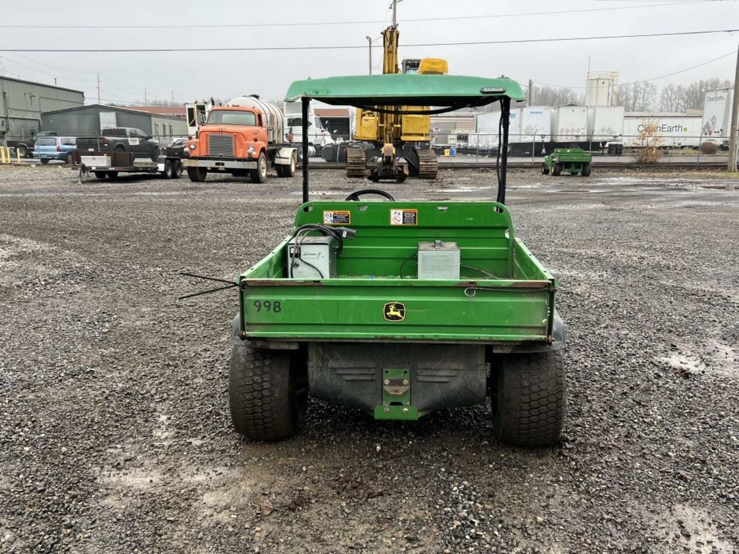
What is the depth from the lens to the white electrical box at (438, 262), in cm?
464.8
